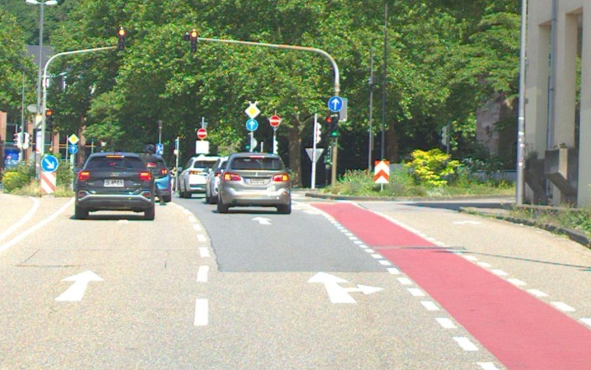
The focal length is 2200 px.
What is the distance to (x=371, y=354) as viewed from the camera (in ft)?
53.4

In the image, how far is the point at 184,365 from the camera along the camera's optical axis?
15.4 meters

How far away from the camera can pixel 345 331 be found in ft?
59.6

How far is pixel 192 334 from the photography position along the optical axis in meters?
17.8

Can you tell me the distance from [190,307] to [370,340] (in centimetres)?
365

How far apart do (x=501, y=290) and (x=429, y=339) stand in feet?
17.8

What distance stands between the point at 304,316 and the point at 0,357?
4.53m

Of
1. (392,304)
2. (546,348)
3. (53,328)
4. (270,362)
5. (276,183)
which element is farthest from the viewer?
(276,183)

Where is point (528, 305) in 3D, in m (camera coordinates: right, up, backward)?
(2.22, -1.14, -21.01)

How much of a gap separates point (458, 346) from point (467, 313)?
10.4 ft

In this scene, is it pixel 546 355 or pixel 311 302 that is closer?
pixel 546 355

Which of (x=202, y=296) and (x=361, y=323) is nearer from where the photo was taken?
(x=361, y=323)

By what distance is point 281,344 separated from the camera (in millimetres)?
17111

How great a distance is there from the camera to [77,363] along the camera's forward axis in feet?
50.5

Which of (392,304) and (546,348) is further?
(392,304)

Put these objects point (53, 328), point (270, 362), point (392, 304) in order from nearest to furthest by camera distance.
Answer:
point (270, 362)
point (53, 328)
point (392, 304)

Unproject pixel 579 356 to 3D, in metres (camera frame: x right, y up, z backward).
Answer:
(2.08, -1.25, -16.16)

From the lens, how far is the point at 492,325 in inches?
741

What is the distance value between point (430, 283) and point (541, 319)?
533 centimetres

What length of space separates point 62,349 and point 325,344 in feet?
6.77

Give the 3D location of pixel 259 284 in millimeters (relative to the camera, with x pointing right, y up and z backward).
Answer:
(-388, -1073, -23915)

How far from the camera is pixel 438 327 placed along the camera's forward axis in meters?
18.8

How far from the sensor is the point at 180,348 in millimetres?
16605
